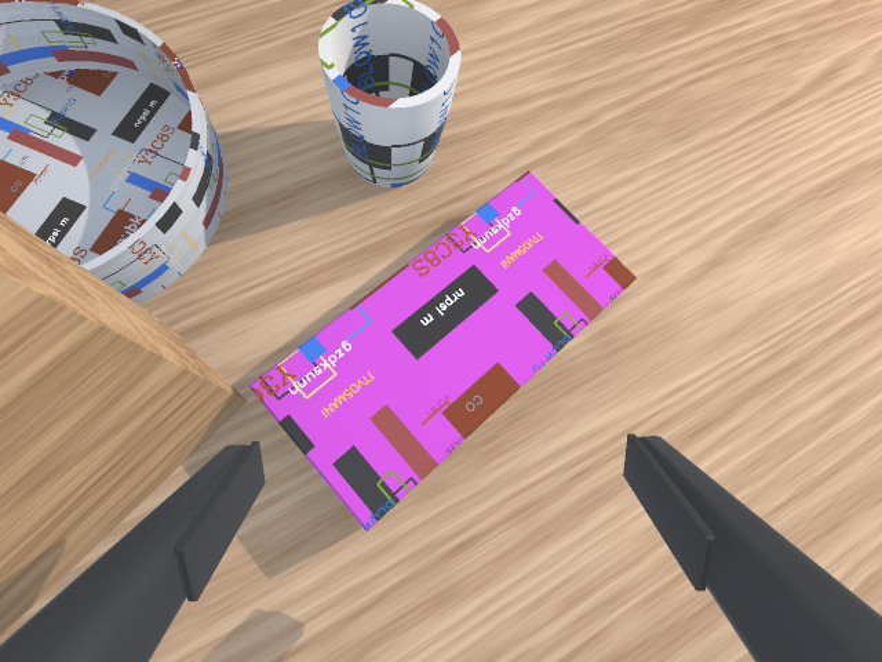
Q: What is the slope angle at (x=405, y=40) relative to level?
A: about 87 degrees
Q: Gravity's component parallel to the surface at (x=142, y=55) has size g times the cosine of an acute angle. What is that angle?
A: about 1 degree
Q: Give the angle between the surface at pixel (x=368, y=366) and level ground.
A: about 0 degrees
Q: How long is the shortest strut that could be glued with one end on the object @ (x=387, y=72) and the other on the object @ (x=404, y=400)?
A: about 31 millimetres
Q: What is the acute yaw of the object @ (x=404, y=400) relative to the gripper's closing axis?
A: about 41 degrees
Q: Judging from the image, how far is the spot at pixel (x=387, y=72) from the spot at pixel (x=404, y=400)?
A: about 130 millimetres
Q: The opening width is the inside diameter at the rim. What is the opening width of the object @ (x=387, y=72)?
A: about 40 millimetres
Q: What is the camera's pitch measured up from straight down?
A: about 18 degrees
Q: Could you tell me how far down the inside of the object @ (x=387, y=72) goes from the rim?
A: about 49 millimetres
